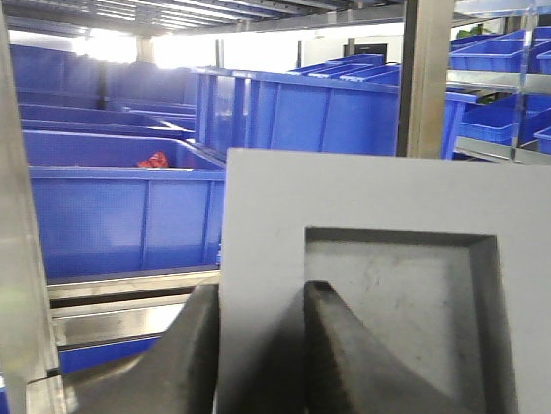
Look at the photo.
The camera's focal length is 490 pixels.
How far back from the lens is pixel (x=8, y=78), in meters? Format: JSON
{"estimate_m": 0.51}
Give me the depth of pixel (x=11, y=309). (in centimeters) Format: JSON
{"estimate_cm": 58}
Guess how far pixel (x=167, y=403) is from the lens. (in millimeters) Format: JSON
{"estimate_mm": 70}
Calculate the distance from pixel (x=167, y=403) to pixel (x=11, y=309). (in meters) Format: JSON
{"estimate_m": 0.60}
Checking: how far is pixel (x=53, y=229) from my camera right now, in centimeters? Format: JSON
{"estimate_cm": 68}
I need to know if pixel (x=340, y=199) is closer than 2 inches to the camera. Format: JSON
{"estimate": false}
